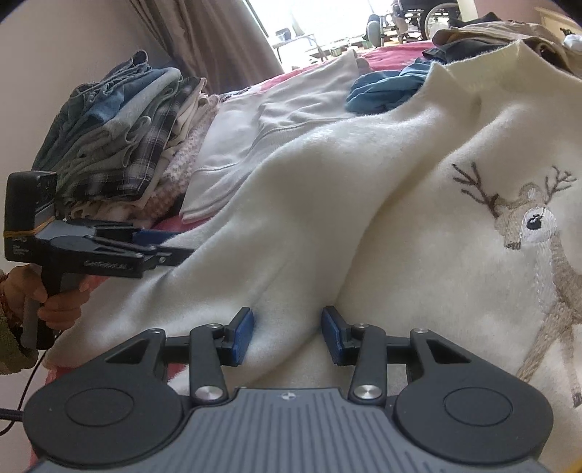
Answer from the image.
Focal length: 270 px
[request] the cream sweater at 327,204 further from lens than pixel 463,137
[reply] No.
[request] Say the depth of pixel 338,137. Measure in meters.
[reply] Maybe 0.183 m.
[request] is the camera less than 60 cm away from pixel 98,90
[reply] Yes.
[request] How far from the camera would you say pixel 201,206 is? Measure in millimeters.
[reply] It's 297 mm away.
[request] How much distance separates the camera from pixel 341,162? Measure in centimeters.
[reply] It's about 16.9 cm away.
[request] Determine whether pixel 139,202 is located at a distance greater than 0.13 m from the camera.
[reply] Yes.
